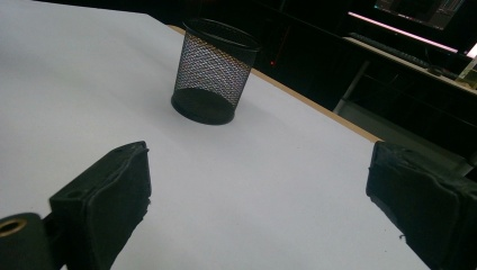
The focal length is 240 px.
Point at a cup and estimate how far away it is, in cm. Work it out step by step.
Position in the image: (221, 48)
Edges: (180, 62), (244, 84)
Apparent span = √((244 − 180)² + (84 − 62)²) = 68 px
Real span ≈ 7.5 cm
Distance from the camera = focal length × real span ÷ apparent span = 240 × 7.5 ÷ 68 = 26.5 cm
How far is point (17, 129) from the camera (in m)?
0.19
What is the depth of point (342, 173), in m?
0.30
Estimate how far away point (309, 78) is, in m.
1.75
